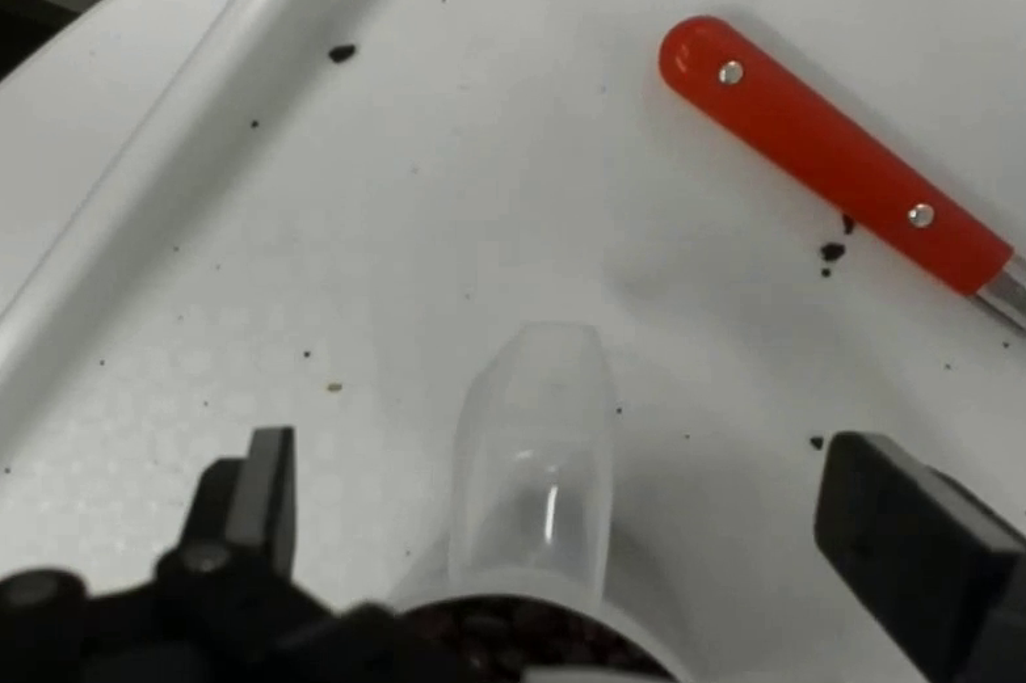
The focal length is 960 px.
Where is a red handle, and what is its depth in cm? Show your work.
Location: (719, 70)
Edge pixels: (668, 33), (994, 276)
Span in pixels = sqrt((994 - 668)^2 + (276 - 33)^2) = 407 px
True span: about 8.8 cm
Distance = focal length * true span / span in pixels = 960 * 8.8 / 407 = 20.8 cm
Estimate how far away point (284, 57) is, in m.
0.238
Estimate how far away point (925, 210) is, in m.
0.207
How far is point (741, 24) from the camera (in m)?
0.219
